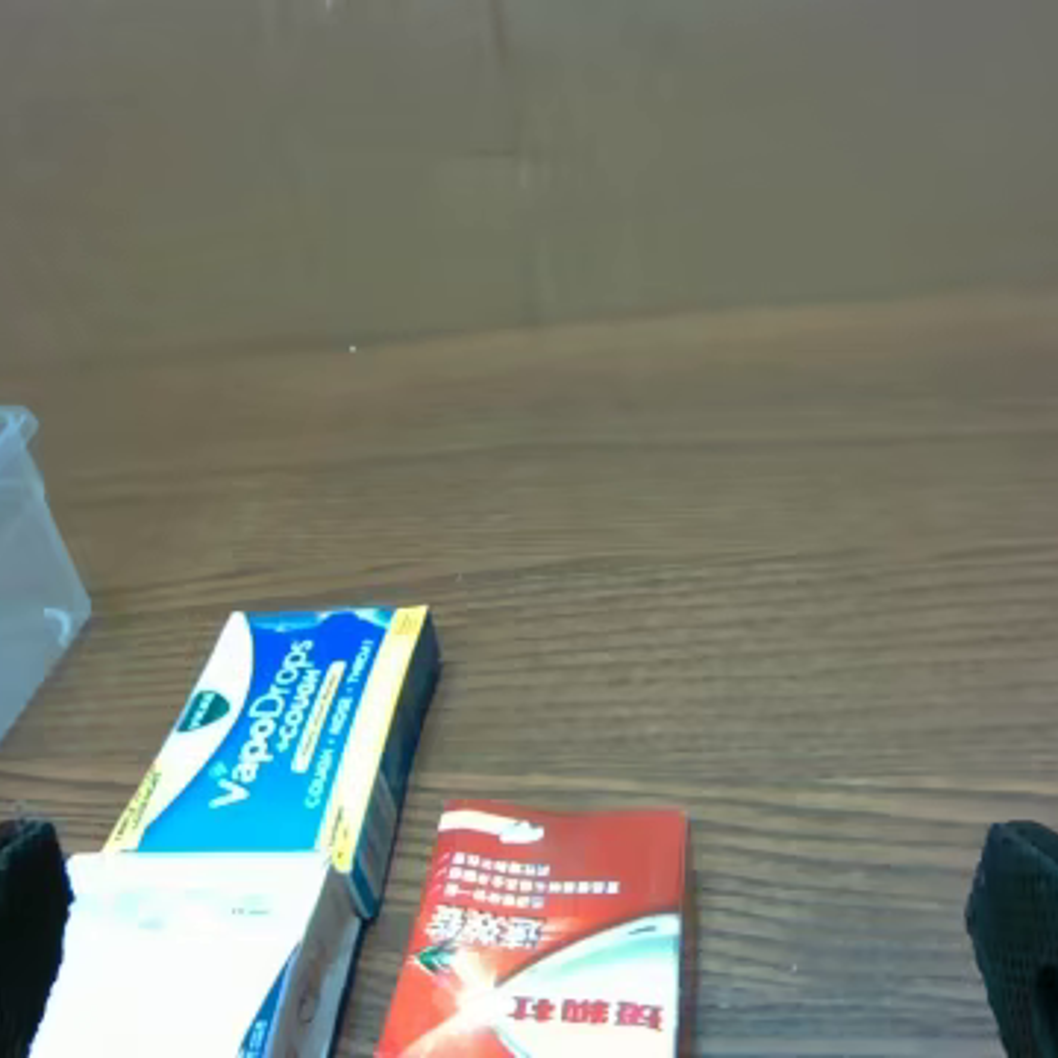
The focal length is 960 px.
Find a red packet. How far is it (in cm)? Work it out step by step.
Location: (545, 941)
Edge pixels: (412, 928), (692, 928)
Size in the image = 692 - 412 = 280 px
Physical size ≈ 7.1 cm
Depth = focal length * physical size / size in the image = 960 * 7.1 / 280 = 24.3 cm
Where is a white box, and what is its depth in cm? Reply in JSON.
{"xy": [189, 956], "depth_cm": 24.2}
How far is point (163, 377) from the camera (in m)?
0.658
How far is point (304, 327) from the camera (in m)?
0.667
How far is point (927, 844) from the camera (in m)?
0.276
